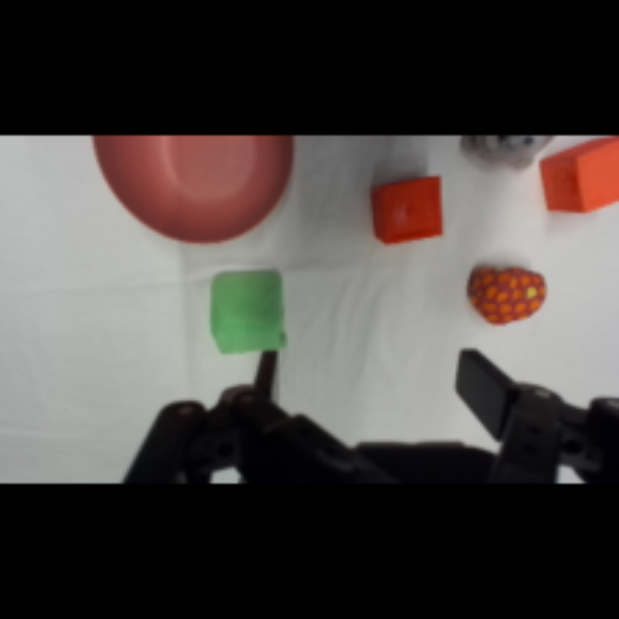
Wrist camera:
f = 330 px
Which of these is closer to the viewer: pixel (531, 349) or pixel (236, 294)?
A) pixel (531, 349)
B) pixel (236, 294)
B) pixel (236, 294)
Hey, which is nearer the camera, the green triangle at pixel (247, 310) or pixel (523, 352)?
A) pixel (523, 352)
B) the green triangle at pixel (247, 310)
B) the green triangle at pixel (247, 310)
What's the distance to the round pinkish-red bowl at pixel (194, 183) from the camera position?
A) 0.35m
B) 1.06m
C) 0.61m
D) 1.82m
A) 0.35m
